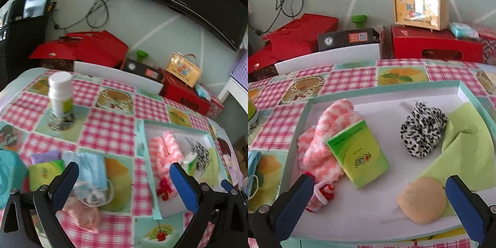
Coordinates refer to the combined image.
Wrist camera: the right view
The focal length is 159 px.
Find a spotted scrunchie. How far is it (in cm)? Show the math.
Position in the image: (422, 135)
Opposite edges: (405, 119), (439, 141)
Span in the image = sqrt((439 - 405)**2 + (141 - 119)**2) = 40 px
Physical span ~ 5.3 cm
Depth = focal length * physical span / span in the image = 159 * 5.3 / 40 = 21.1 cm
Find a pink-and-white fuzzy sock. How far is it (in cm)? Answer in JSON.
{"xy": [321, 151], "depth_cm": 17.4}
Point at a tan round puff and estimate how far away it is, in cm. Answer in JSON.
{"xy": [421, 201], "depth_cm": 14.2}
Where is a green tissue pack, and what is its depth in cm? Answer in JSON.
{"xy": [357, 156], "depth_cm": 16.2}
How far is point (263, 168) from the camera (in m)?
0.21
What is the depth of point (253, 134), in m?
0.27
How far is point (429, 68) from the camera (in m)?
0.36
